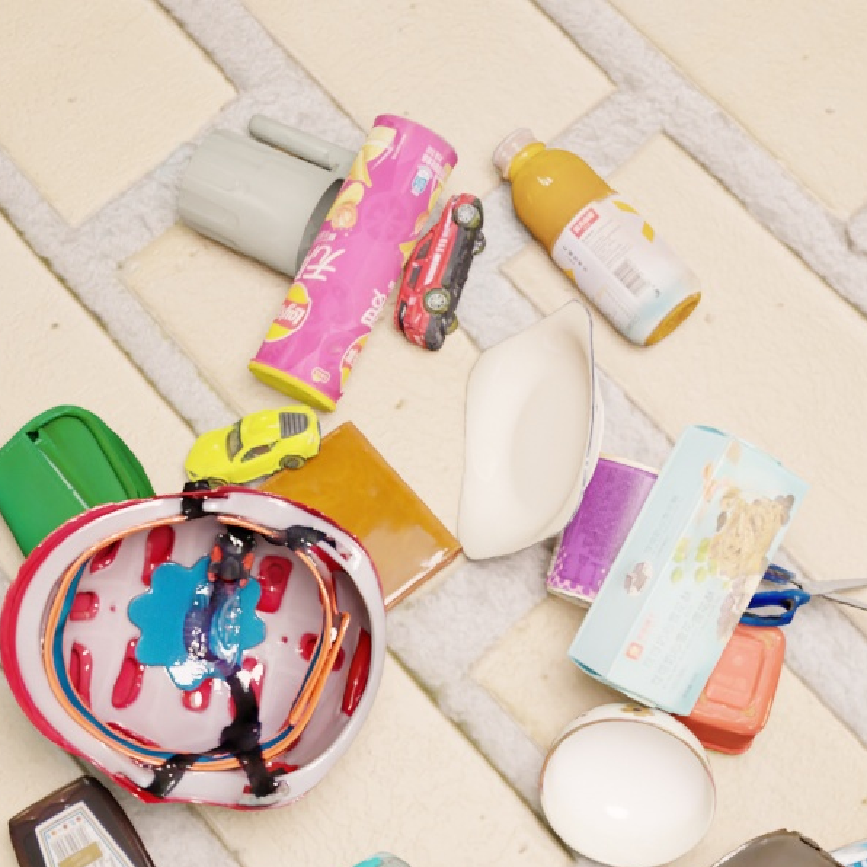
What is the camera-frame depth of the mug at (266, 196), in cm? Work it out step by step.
Edge pixels: (290, 126), (229, 248)
True size parallel to the image plane ≈ 10.4 cm
Size in pixels = √((290 - 229)² + (248 - 126)²) = 136 px
Focal length ≈ 1330 px
Depth = focal length × true size / size in pixels = 1330 × 10.4 / 136 = 101.7 cm
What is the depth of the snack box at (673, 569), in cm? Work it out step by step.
Edge pixels: (752, 444), (620, 693)
True size parallel to the image plane ≈ 18.0 cm
Size in pixels = √((752 - 620)² + (693 - 444)²) = 282 px
Depth = focal length × true size / size in pixels = 1330 × 18.0 / 282 = 84.9 cm
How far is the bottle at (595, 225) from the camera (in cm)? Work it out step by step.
Edge pixels: (505, 138), (678, 327)
True size parallel to the image plane ≈ 19.2 cm
Size in pixels = √((678 - 505)² + (327 - 138)²) = 256 px
Depth = focal length × true size / size in pixels = 1330 × 19.2 / 256 = 99.8 cm
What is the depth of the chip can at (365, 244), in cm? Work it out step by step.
Edge pixels: (425, 126), (290, 396)
True size parallel to the image plane ≈ 22.1 cm
Size in pixels = √((425 - 290)² + (396 - 126)²) = 302 px
Depth = focal length × true size / size in pixels = 1330 × 22.1 / 302 = 97.3 cm
